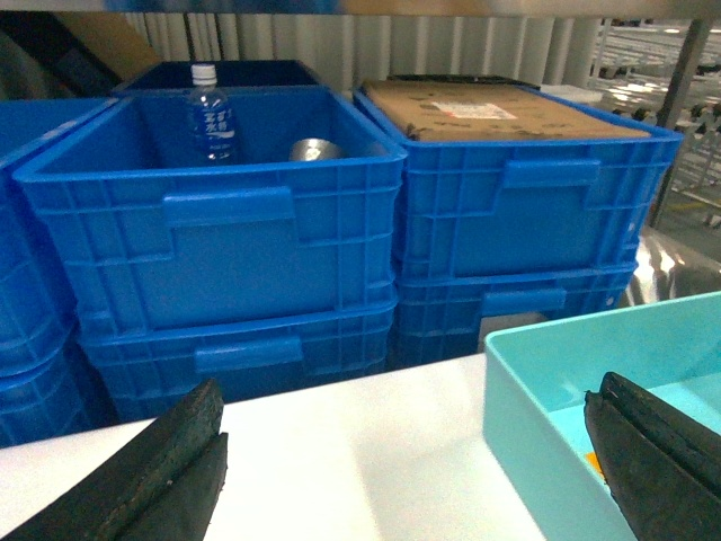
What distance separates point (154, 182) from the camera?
0.359 metres

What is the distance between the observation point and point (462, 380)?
0.456 metres

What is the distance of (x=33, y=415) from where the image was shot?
39.8 cm

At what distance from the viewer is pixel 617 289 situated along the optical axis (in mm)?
580

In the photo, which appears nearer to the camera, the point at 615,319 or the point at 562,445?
the point at 562,445

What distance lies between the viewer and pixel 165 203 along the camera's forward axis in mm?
357

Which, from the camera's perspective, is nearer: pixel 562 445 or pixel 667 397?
pixel 562 445

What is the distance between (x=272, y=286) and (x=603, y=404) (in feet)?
1.215

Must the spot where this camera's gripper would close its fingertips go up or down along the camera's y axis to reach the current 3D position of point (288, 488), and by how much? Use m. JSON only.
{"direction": "down", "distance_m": 0.139}

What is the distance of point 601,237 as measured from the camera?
54.1 centimetres

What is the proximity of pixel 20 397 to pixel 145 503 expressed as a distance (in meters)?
0.407

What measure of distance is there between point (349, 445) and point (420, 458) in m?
0.061

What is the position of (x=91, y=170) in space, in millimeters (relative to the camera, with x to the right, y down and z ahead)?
(-292, -116, 475)

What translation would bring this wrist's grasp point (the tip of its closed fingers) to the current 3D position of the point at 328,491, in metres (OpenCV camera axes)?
(-0.042, 0.141, 0.251)

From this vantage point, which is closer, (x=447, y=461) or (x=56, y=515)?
(x=56, y=515)

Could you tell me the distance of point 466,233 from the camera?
19.78 inches

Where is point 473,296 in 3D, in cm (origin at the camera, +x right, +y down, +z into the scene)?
(12.2, 1.9, 54.2)

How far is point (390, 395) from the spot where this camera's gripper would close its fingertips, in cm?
34.8

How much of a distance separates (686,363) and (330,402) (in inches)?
13.65

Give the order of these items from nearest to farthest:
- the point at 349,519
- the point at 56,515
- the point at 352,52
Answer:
1. the point at 56,515
2. the point at 349,519
3. the point at 352,52

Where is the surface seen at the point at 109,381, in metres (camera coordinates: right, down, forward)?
(-0.259, 0.100, 0.451)

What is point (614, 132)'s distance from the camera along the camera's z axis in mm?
543

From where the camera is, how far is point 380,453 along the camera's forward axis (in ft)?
1.251

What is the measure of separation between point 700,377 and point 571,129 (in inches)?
12.45

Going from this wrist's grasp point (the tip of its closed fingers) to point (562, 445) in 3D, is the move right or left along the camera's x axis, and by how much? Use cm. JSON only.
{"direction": "right", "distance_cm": 10.3}

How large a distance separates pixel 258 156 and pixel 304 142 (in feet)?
0.665

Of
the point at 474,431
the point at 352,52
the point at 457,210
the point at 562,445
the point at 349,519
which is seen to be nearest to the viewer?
the point at 562,445
